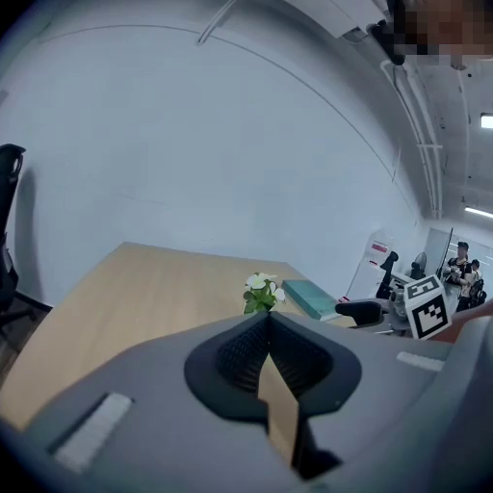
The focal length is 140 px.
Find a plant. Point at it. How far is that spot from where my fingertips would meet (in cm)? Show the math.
Where the fingertips would meet: at (275, 311), depth ≈ 11.0 cm
Plant: at (262, 291), depth ≈ 32.7 cm
Ahead = object depth - fingertip depth = 32.7 - 11.0 = 21.7 cm
Right of the fingertips ≈ -1.5 cm
Down from the fingertips ≈ 5.5 cm
Total distance = √(ahead² + right² + down²) = √(21.7² + (-1.5)² + 5.5²) = 22.4 cm
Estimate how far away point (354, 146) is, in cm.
108.9
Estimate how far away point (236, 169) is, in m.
0.75
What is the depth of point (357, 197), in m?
1.29
